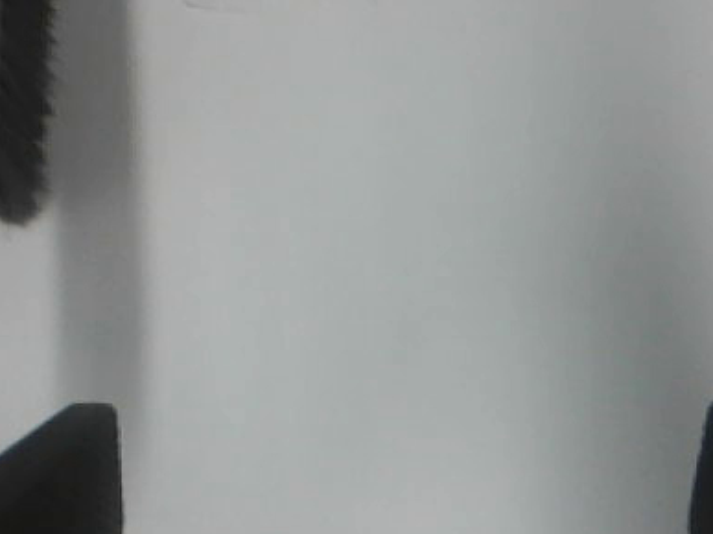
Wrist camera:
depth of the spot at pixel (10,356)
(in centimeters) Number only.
36.1
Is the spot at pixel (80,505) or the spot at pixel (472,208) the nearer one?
spot at pixel (80,505)
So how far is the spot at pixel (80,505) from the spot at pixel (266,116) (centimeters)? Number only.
28.6
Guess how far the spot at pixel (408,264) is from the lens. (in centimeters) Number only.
37.9
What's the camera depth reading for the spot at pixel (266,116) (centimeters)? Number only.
37.9
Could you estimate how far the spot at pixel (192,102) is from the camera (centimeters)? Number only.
37.7
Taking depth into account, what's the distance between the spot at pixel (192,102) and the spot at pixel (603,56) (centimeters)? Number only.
17.7
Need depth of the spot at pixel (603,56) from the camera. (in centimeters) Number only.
39.5
